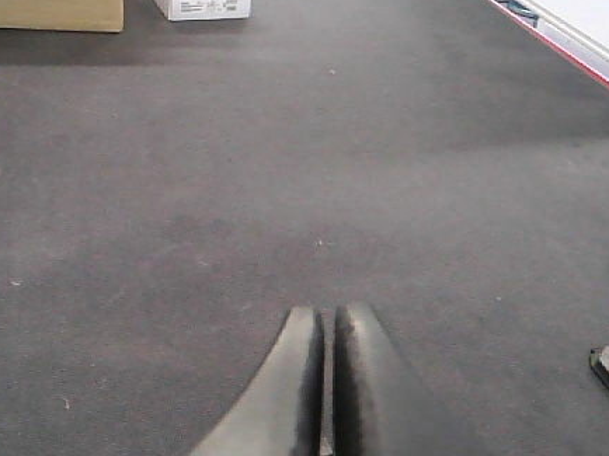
**Which is at a greater distance from the camera, the spot at pixel (293, 177) or the spot at pixel (23, 14)?
1. the spot at pixel (23, 14)
2. the spot at pixel (293, 177)**
1

**How far away does the spot at pixel (594, 270) sit from the point where this was shot?
1. 712 millimeters
2. 505 millimeters**
1

**Tell me how far into the scene the spot at pixel (521, 288) sits, measured from the camera.
1. 1184 millimeters
2. 672 millimeters**
2

**If I drew a straight line from the spot at pixel (587, 408) to the spot at pixel (187, 94), how long would it be?
1. 331 millimeters
2. 180 millimeters
3. 1128 millimeters
4. 611 millimeters**
4

**does the spot at pixel (361, 441) sit further than 60 millimeters away from the lens
1. No
2. Yes**
2

**Which is at less depth: the spot at pixel (587, 408) or the spot at pixel (187, 94)?
1. the spot at pixel (187, 94)
2. the spot at pixel (587, 408)**
2

**How far is the spot at pixel (594, 270) from the spot at pixel (293, 177)?
1. 218 millimeters
2. 334 millimeters**
2

